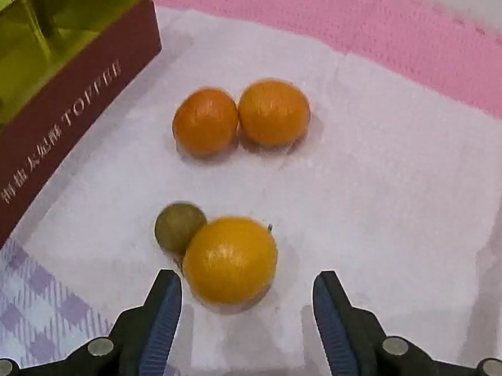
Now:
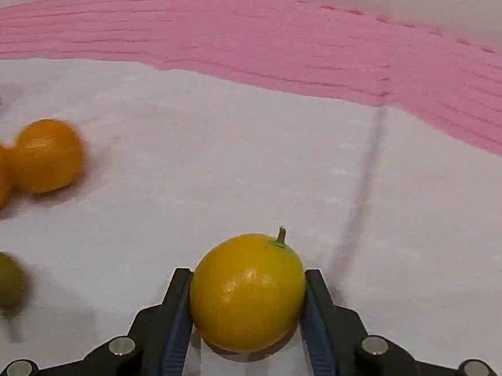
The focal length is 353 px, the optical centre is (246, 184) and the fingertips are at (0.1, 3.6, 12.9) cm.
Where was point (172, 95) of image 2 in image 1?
[357, 78]
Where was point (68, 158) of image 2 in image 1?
[298, 118]
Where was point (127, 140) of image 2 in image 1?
[326, 112]
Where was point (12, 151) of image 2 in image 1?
[236, 101]
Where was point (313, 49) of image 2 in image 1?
[456, 60]
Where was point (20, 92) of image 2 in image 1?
[189, 43]
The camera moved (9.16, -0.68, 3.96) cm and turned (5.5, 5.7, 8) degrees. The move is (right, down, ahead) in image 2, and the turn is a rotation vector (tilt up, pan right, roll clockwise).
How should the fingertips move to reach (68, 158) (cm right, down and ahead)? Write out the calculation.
Match in image 1: (298, 118)
Lens distortion: too large to triangulate
Depth by eye ≈ 15.3 cm
Right of the camera ≈ -8.5 cm
Down from the camera ≈ -1.2 cm
Offset = (right, down, depth) - fingertips = (-8.5, -1.2, 15.3) - (0.1, 3.6, 12.9) = (-8.6, -4.8, 2.4) cm
Between the fingers? no
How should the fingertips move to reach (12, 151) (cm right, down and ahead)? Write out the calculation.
Match in image 1: (236, 101)
Lens distortion: too large to triangulate
Depth by eye ≈ 15.0 cm
Right of the camera ≈ -11.9 cm
Down from the camera ≈ -1.7 cm
Offset = (right, down, depth) - fingertips = (-11.9, -1.7, 15.0) - (0.1, 3.6, 12.9) = (-12.0, -5.3, 2.1) cm
Between the fingers? no
